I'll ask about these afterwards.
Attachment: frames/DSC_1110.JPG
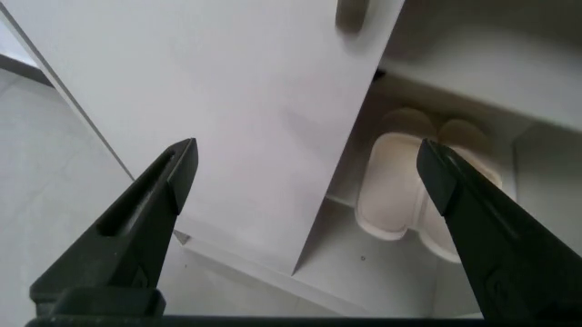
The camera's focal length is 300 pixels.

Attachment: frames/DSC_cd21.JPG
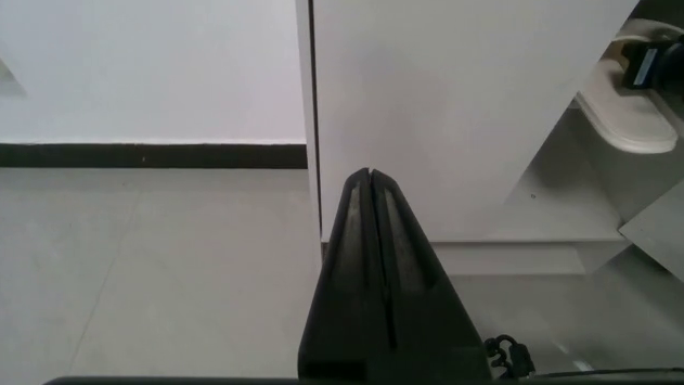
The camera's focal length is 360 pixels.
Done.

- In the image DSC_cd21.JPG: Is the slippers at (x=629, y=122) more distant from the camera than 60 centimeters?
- no
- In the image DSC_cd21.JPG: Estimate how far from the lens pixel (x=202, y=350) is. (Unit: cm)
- 50.4 centimeters
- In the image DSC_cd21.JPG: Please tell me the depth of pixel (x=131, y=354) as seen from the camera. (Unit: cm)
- 49.9 centimeters
